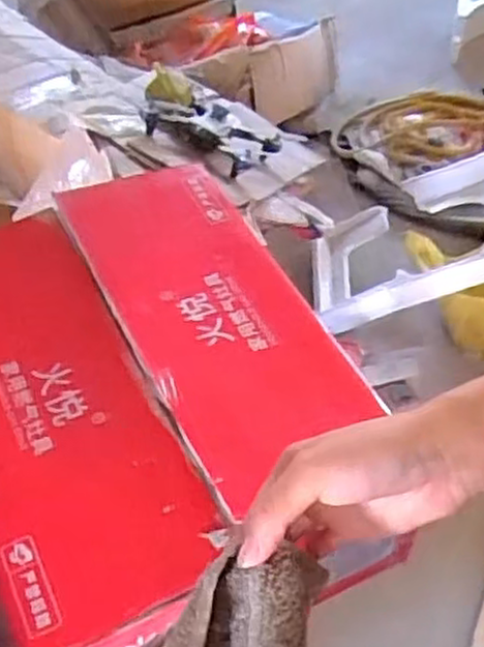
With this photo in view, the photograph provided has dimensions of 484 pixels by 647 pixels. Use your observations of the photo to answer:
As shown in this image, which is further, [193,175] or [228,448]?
[193,175]

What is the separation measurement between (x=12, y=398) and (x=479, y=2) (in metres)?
2.401

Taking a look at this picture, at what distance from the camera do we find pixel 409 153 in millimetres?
2033

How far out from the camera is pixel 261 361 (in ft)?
2.060

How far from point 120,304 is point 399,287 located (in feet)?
3.461

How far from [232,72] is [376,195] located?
44.7 centimetres

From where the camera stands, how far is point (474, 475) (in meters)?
0.344

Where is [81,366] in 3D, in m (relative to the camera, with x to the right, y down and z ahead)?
(-0.128, 0.035, 0.620)

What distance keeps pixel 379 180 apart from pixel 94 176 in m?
0.942

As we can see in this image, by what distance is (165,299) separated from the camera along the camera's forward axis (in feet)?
2.180

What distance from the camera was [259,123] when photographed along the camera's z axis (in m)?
1.578

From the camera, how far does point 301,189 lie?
148.6cm

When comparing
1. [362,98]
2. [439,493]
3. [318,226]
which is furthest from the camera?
[362,98]

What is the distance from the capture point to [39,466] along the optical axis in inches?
22.31

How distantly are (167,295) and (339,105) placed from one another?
173.6 centimetres

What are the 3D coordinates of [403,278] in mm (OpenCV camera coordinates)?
(339, -92, 1637)

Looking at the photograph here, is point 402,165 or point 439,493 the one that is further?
point 402,165

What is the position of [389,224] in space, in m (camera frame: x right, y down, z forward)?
(0.340, -0.228, 1.818)

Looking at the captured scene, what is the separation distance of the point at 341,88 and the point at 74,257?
1.744 m

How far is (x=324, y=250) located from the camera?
1.810m

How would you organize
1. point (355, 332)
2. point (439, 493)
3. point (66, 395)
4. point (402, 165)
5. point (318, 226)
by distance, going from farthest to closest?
point (402, 165), point (355, 332), point (318, 226), point (66, 395), point (439, 493)

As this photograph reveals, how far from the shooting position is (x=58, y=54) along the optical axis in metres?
1.585

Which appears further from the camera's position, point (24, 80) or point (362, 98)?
point (362, 98)
